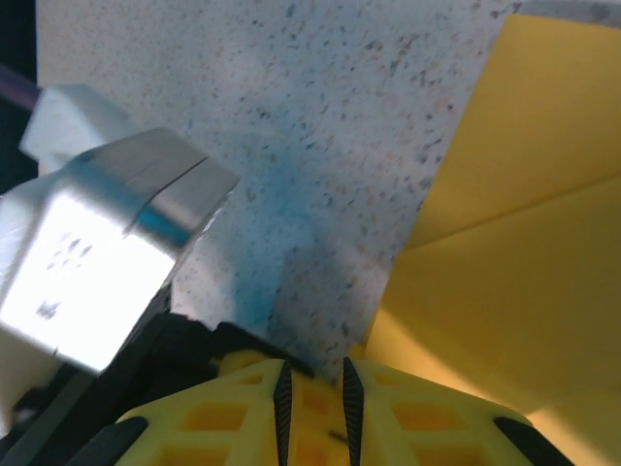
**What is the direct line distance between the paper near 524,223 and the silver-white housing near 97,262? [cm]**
8.9 centimetres

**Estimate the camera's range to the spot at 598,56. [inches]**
2.9 inches

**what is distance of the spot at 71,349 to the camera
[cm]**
7.1 centimetres

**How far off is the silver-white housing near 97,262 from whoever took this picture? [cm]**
6.4 centimetres

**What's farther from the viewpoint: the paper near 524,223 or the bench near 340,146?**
the bench

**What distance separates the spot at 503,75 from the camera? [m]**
0.088 metres

